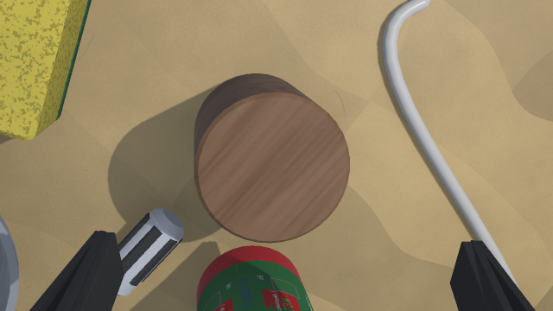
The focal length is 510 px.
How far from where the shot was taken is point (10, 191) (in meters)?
0.22

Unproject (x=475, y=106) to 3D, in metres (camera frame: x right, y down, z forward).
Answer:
(0.092, -0.023, 0.238)

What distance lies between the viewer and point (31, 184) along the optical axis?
8.52 inches

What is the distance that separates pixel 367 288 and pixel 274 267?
0.195 feet

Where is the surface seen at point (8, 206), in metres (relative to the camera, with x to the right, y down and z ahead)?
(-0.113, 0.022, 0.217)

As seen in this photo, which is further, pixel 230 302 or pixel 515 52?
pixel 515 52

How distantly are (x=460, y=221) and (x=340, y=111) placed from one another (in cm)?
8.4

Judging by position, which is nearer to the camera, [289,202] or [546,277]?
[289,202]

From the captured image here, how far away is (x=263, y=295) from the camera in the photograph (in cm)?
19.7

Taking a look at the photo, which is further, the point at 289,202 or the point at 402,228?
the point at 402,228

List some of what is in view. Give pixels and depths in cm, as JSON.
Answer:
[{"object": "cylinder", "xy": [268, 159], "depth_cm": 17.0}, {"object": "screwdriver", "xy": [148, 246], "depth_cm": 21.2}]

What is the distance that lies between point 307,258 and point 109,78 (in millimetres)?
121

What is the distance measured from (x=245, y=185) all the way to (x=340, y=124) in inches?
2.92

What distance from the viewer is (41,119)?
0.18m

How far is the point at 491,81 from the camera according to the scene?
0.24m

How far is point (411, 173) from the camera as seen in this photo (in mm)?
242

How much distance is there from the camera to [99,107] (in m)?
0.21

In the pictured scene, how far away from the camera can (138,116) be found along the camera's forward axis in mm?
216
